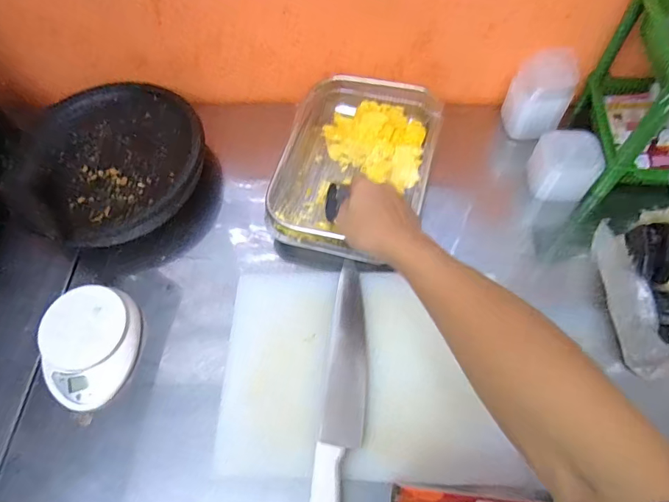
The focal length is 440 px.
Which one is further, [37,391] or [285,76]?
[285,76]

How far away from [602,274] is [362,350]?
32.5 centimetres

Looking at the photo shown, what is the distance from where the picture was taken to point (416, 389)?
0.50 metres

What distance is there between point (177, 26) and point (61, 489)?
0.62 metres

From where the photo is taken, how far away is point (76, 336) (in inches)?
21.93

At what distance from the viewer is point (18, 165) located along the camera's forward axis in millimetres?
646

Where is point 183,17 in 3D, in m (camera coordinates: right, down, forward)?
(-0.214, -0.331, 0.621)

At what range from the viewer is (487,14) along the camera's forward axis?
0.60 metres

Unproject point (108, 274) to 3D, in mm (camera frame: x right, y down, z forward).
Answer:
(-321, 34, 622)

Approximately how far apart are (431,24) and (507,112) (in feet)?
0.59

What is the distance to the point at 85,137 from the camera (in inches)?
26.98

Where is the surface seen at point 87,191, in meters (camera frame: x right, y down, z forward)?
(-0.358, -0.086, 0.636)

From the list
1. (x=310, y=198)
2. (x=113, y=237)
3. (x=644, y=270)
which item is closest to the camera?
(x=644, y=270)

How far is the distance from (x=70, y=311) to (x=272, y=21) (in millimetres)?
485

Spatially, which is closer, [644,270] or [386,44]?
[644,270]

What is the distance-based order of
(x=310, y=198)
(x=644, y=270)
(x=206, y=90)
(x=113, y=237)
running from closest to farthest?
1. (x=644, y=270)
2. (x=113, y=237)
3. (x=310, y=198)
4. (x=206, y=90)

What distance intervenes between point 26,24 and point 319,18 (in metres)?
0.48

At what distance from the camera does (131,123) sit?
2.280 ft

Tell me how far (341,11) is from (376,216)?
0.36 meters

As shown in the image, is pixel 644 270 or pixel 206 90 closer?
pixel 644 270

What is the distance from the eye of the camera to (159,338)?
587mm

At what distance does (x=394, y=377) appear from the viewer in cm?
51.8

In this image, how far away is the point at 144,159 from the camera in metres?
0.67
